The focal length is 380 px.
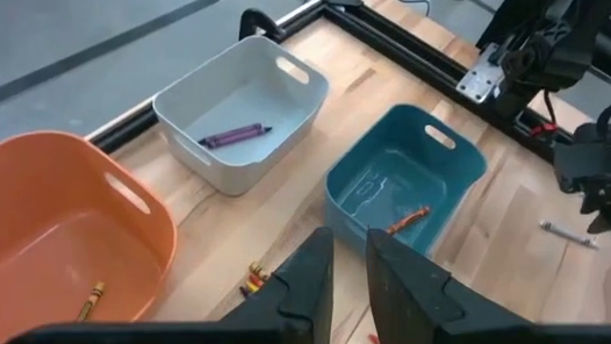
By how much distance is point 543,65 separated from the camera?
0.521 m

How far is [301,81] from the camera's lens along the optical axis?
0.530m

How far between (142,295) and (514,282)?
1.459 ft

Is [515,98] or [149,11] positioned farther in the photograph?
[149,11]

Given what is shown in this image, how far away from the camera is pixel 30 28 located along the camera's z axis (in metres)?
1.718

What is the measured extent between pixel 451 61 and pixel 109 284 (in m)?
0.632

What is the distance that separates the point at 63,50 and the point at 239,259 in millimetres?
1720

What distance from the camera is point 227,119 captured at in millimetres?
530

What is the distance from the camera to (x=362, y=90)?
2.036 ft

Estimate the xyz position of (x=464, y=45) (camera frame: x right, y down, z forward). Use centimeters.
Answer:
(31.5, -24.9, 73.7)

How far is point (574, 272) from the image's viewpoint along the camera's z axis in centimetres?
49.7

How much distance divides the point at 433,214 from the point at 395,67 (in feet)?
0.967

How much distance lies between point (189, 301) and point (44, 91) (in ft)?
5.088

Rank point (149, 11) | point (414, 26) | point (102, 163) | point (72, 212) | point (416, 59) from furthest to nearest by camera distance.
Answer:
point (149, 11) > point (414, 26) > point (416, 59) > point (72, 212) > point (102, 163)

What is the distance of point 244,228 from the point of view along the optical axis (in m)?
0.449

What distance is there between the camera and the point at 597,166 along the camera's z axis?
39.8cm

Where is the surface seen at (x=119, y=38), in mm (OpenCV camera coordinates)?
(-866, -619, 1778)

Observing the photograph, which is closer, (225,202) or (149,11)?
(225,202)

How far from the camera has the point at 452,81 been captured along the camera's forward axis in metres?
0.656

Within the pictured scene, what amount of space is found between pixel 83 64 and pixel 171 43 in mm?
391

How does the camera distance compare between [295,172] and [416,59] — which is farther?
[416,59]

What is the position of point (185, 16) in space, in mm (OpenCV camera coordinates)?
(-610, -789, 1940)

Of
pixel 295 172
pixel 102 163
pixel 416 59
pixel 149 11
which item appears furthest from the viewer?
pixel 149 11
